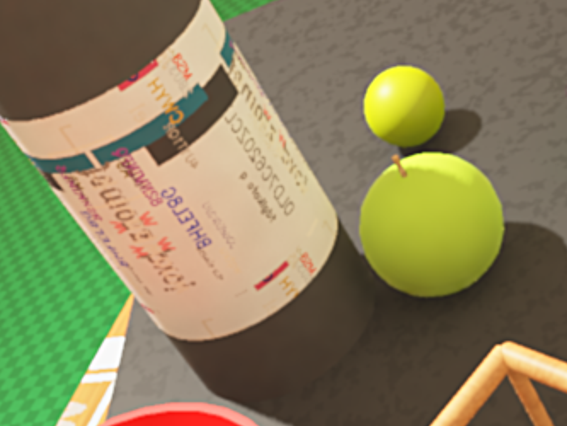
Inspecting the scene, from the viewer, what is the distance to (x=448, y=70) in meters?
0.619

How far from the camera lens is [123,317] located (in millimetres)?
591

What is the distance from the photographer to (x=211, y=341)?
0.473 meters

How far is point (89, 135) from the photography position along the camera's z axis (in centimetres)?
41.4

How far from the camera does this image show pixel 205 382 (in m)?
0.505

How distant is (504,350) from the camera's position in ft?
1.015

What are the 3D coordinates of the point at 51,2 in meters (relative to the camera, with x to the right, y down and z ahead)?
(-0.074, -0.068, 0.386)

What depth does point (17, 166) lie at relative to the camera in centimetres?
273.7

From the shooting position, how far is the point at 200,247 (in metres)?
0.443

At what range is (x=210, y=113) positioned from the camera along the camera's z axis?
0.425 metres
